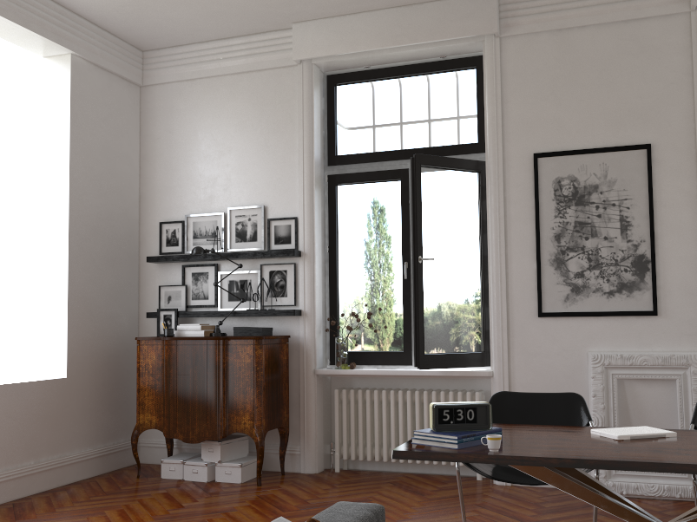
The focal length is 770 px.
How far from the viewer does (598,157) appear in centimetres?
608

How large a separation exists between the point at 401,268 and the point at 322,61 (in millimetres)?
1989

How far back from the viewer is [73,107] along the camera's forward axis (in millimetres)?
6627

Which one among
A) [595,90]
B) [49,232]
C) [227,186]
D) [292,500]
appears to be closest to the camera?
[292,500]

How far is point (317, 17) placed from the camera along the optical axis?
681 cm

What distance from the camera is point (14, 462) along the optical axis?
5810mm

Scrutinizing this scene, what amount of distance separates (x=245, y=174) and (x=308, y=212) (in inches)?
29.6

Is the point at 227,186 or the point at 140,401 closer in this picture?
the point at 140,401

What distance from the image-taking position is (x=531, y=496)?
18.8 feet

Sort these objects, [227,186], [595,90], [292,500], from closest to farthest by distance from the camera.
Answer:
[292,500], [595,90], [227,186]

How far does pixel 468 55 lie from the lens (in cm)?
677

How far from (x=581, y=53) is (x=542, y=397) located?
9.78ft

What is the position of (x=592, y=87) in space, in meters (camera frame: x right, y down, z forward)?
(1.94, -1.38, 6.14)

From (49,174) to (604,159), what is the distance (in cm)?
462

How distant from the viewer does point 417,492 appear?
5.88 meters

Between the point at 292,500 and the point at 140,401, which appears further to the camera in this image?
the point at 140,401

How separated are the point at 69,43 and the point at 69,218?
4.90 ft

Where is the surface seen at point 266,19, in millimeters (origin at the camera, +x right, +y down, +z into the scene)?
(-729, -2137, 6827)

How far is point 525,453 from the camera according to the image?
3.21m

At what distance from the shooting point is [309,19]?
6841 millimetres

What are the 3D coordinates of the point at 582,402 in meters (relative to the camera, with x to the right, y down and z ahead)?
(1.40, 0.85, 4.60)

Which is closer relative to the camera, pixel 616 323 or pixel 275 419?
pixel 616 323

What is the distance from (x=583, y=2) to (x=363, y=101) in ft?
6.75
